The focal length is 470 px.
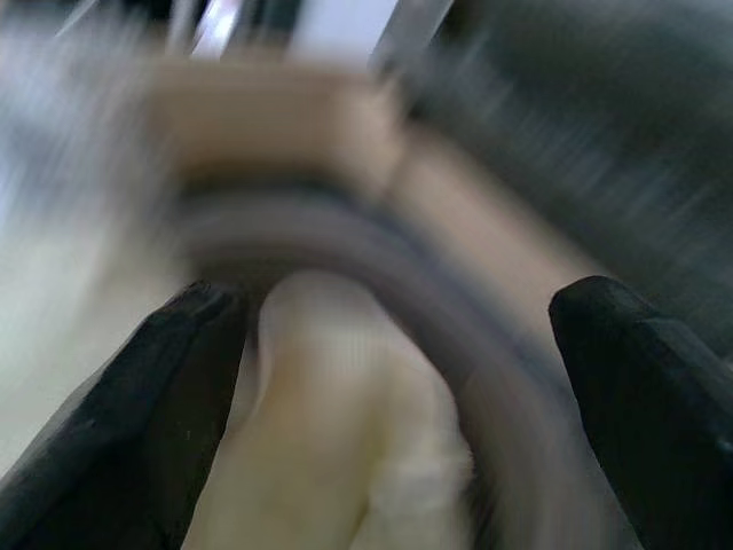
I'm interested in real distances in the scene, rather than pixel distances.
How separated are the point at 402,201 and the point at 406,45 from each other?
133 millimetres

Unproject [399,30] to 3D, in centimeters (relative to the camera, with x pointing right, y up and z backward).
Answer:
(2.8, 20.7, -39.9)

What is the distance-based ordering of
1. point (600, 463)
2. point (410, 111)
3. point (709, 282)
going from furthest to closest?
point (410, 111) → point (709, 282) → point (600, 463)

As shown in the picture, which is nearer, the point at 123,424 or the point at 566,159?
the point at 123,424

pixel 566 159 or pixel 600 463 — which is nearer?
pixel 600 463

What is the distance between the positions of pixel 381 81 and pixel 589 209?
206 mm

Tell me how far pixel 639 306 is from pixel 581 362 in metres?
0.01

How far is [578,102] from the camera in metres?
0.32

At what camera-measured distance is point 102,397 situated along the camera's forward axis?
0.06 m

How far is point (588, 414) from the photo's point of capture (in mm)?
83

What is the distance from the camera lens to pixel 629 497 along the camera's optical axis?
0.233ft

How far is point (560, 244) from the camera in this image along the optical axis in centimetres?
33.9

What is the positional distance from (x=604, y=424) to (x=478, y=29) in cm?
35.8

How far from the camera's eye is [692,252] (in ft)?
0.93

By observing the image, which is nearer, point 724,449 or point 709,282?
point 724,449

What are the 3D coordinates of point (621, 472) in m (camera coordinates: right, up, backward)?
(0.041, -0.033, -0.073)

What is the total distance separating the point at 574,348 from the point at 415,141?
1.104 ft

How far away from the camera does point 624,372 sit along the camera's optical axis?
0.07 metres

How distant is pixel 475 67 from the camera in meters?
0.36

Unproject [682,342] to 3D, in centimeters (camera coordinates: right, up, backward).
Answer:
(4.8, -1.1, -6.9)

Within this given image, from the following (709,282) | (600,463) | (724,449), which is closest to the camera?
(724,449)

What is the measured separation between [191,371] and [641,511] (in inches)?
2.78

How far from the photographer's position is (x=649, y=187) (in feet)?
0.97
